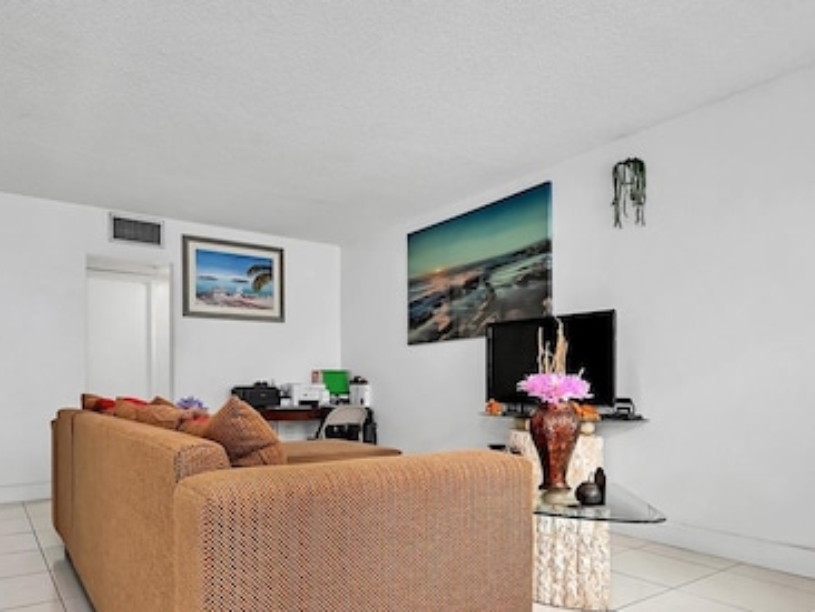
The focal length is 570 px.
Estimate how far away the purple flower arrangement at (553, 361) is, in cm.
218.0
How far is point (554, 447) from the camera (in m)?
2.184
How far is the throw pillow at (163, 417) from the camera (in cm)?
186.9
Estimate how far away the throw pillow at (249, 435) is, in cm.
137.0
